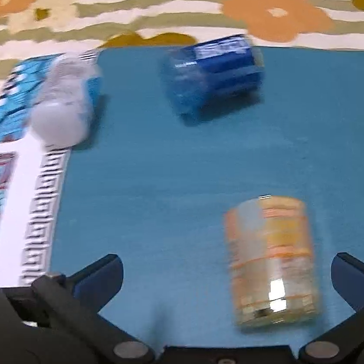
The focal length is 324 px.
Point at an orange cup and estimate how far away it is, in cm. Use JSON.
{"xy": [272, 263], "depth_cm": 19.5}
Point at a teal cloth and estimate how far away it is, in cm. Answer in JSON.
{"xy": [155, 187], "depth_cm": 28.2}
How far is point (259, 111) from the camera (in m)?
0.33
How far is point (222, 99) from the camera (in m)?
0.34
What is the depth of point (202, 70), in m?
0.28
